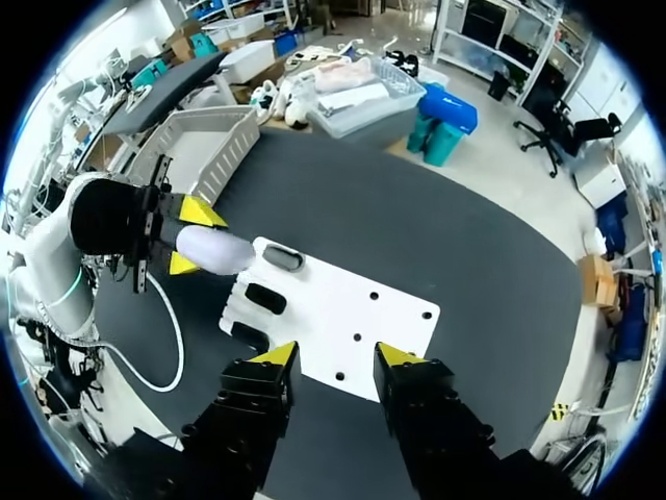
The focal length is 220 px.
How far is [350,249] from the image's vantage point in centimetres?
32.4

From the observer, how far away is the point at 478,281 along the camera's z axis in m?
0.30

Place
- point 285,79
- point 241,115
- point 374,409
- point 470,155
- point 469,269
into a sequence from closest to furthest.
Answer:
point 374,409 < point 469,269 < point 241,115 < point 285,79 < point 470,155

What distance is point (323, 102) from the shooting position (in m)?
0.56

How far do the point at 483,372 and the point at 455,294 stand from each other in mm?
142

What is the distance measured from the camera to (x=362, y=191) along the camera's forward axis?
349 mm

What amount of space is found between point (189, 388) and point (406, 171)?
21.83 inches

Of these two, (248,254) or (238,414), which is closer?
(238,414)

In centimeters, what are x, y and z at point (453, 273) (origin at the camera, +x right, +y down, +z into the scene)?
(17.7, 1.8, 30.4)

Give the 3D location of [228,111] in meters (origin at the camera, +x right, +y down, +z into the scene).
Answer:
(-0.238, -0.327, 0.353)

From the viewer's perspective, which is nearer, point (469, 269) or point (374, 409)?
point (374, 409)

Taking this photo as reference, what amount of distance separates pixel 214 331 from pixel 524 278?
0.55 m

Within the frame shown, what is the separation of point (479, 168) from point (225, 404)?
1.73 metres

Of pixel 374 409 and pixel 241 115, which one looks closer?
pixel 374 409

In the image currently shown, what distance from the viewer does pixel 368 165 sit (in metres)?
0.36

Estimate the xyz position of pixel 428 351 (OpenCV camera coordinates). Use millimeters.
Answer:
(130, 130, 278)

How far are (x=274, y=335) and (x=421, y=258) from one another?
244mm

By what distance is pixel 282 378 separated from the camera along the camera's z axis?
7.6cm

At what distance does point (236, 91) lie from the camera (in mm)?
1109

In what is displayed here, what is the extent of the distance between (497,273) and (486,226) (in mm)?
85

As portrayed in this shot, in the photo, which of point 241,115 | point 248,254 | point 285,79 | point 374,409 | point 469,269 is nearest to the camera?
point 248,254

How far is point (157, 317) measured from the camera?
1.036ft

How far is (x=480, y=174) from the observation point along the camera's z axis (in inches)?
47.71
